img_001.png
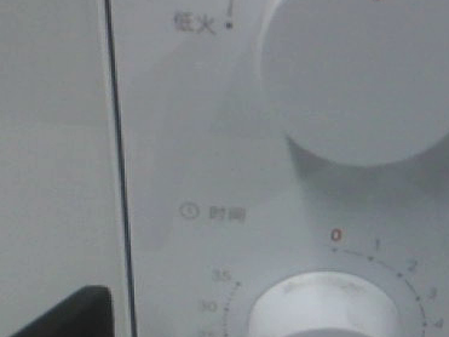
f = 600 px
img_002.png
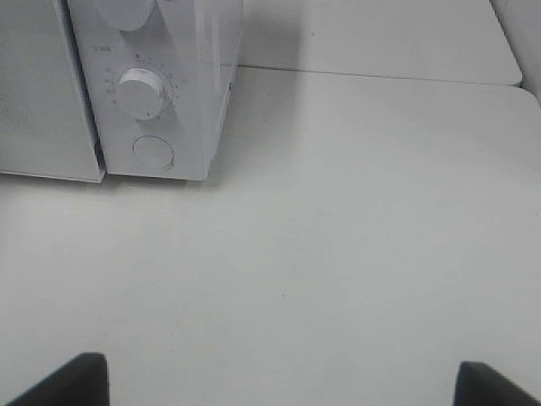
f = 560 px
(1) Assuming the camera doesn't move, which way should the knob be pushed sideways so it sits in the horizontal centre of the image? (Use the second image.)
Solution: Right.
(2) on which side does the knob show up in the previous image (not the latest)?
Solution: Right.
